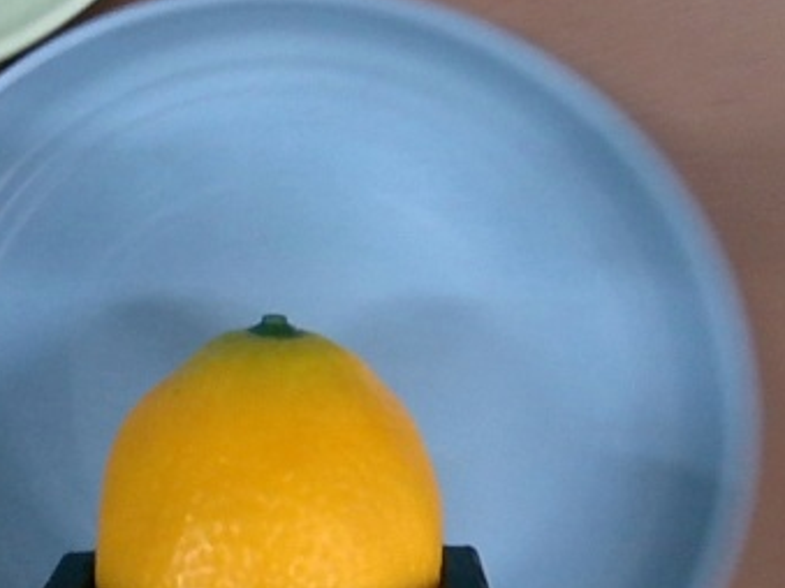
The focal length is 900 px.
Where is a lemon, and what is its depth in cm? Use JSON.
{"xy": [267, 494], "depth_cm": 12.8}
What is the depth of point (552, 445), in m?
0.205
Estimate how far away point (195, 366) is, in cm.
14.9
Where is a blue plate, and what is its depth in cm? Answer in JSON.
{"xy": [508, 239], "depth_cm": 19.5}
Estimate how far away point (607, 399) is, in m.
0.199
